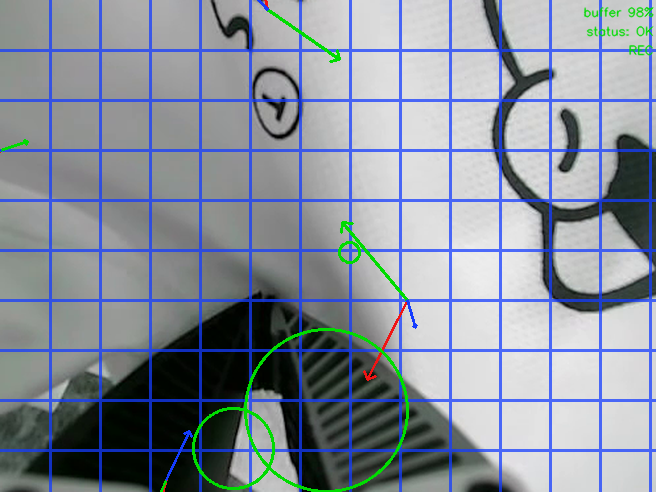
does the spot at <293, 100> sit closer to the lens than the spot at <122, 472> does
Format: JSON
{"answer": false}

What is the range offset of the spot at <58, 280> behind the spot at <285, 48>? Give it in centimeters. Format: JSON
{"answer_cm": 2.9}

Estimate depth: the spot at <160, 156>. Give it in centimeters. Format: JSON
{"answer_cm": 13.4}

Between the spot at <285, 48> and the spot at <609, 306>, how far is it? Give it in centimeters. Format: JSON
{"answer_cm": 8.6}

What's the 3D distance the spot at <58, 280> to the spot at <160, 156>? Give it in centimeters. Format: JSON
{"answer_cm": 3.8}

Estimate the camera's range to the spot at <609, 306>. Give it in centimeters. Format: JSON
{"answer_cm": 13.2}

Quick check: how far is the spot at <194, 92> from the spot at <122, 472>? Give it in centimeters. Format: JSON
{"answer_cm": 7.8}

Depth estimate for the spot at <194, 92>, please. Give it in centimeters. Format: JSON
{"answer_cm": 12.9}

